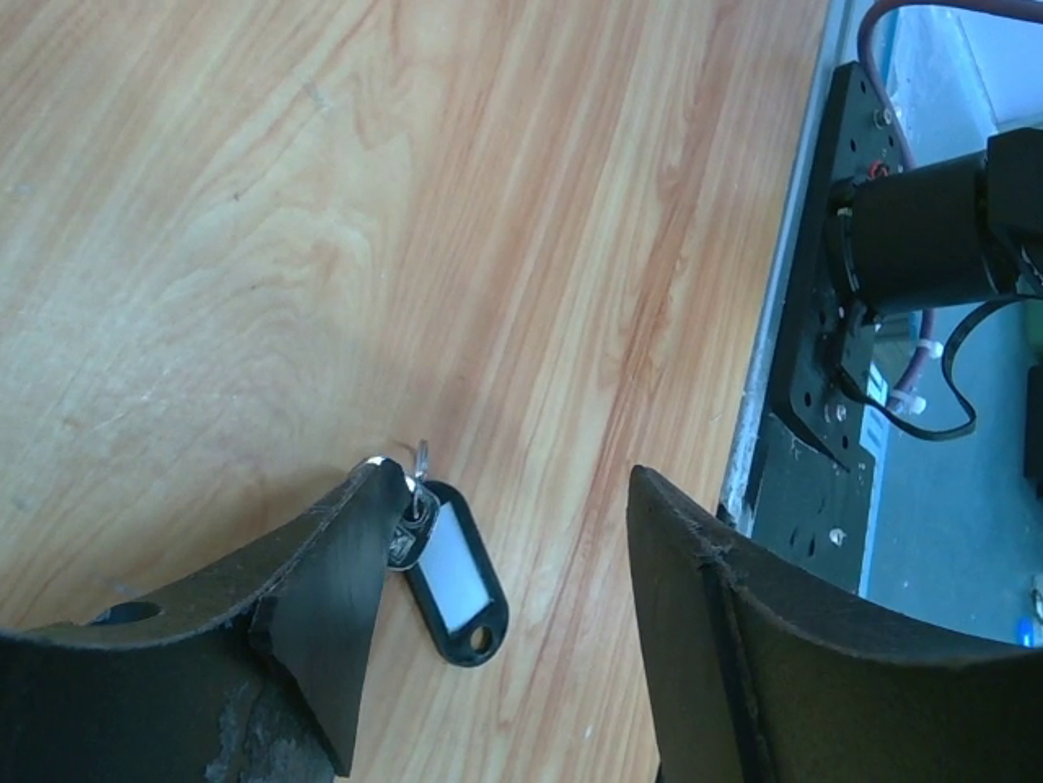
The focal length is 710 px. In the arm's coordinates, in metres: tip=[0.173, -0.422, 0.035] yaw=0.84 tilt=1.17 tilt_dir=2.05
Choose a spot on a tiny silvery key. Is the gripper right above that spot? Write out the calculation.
Tiny silvery key: at (418, 485)
Where the gripper would land: (437, 482)
Gap right in the picture ≈ -0.005 m
Gap up in the picture ≈ 0.000 m
Picture right, in the arm's axes = (cos(yaw), sin(yaw)) = (cos(0.84), sin(0.84)) = (0.667, 0.745)
Picture up, in the arm's axes = (-sin(yaw), cos(yaw)) = (-0.745, 0.667)
Move = gap right × picture right + gap up × picture up = -0.005 × (0.667, 0.745) + 0.000 × (-0.745, 0.667) = (-0.003, -0.004) m
Target = tip + move = (0.173, -0.422) + (-0.003, -0.004) = (0.170, -0.426) m
Length of the move = √((-0.003)² + (-0.004)²) = 0.005 m
Lined up (within 0.02 m)? 0.005 < 0.02, so yes
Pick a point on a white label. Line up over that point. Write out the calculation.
White label: at (458, 575)
Where the gripper would land: (437, 482)
Gap right in the picture ≈ 0.007 m
Gap up in the picture ≈ -0.022 m
Picture right, in the arm's axes = (cos(yaw), sin(yaw)) = (cos(0.84), sin(0.84)) = (0.667, 0.745)
Picture up, in the arm's axes = (-sin(yaw), cos(yaw)) = (-0.745, 0.667)
Move = gap right × picture right + gap up × picture up = 0.007 × (0.667, 0.745) + (-0.022) × (-0.745, 0.667) = (0.021, -0.009) m
Target = tip + move = (0.173, -0.422) + (0.021, -0.009) = (0.194, -0.431) m
Length of the move = √(0.021² + (-0.009)²) = 0.023 m
Lined up already (within 0.02 m)? 0.023 ≥ 0.02, so no
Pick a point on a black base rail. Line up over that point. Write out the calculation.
Black base rail: at (802, 408)
Where the gripper would land: (437, 482)
Gap right in the picture ≈ 0.179 m
Gap up in the picture ≈ 0.036 m
Picture right, in the arm's axes = (cos(yaw), sin(yaw)) = (cos(0.84), sin(0.84)) = (0.667, 0.745)
Picture up, in the arm's axes = (-sin(yaw), cos(yaw)) = (-0.745, 0.667)
Move = gap right × picture right + gap up × picture up = 0.179 × (0.667, 0.745) + 0.036 × (-0.745, 0.667) = (0.093, 0.157) m
Target = tip + move = (0.173, -0.422) + (0.093, 0.157) = (0.266, -0.265) m
Length of the move = √(0.093² + 0.157²) = 0.182 m
Lined up already (within 0.02 m)? 0.182 ≥ 0.02, so no
